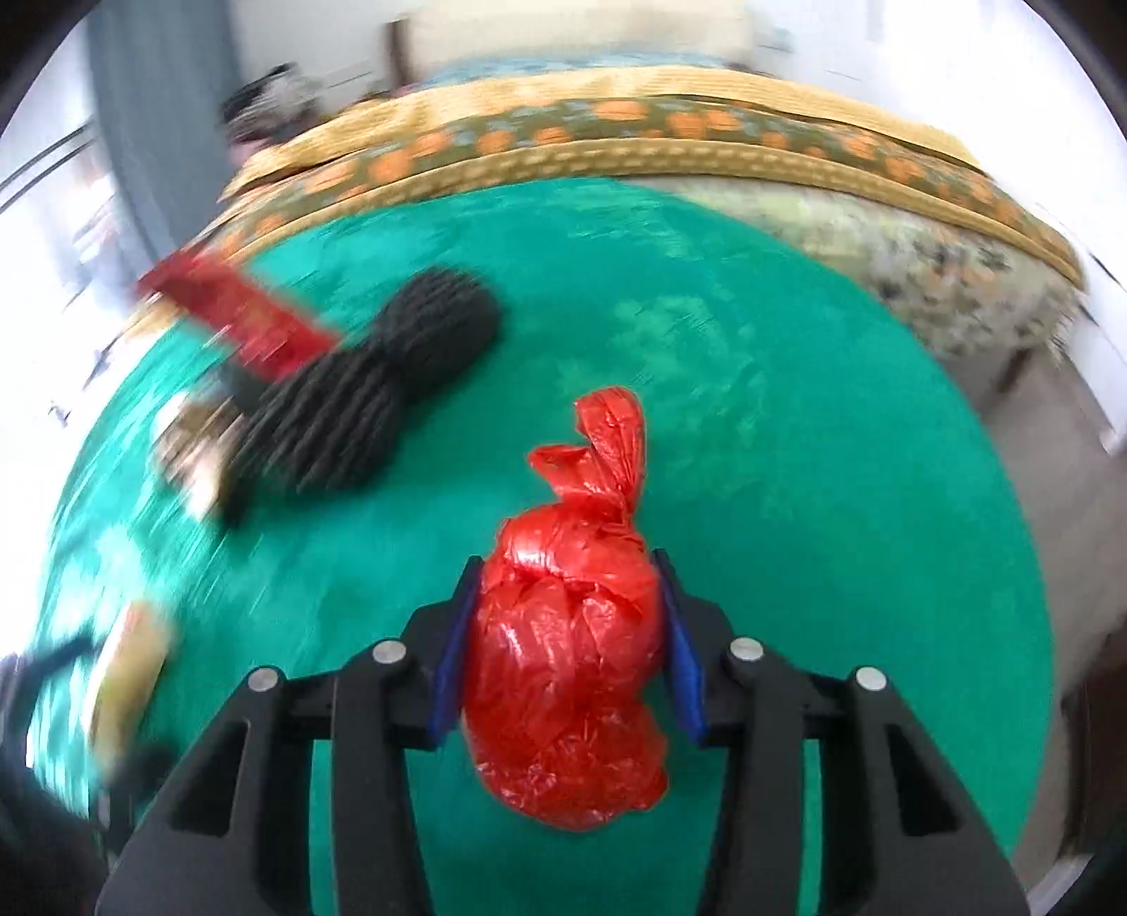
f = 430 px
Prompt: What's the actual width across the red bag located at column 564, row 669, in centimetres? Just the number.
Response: 4.3

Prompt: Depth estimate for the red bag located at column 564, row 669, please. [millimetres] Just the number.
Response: 80

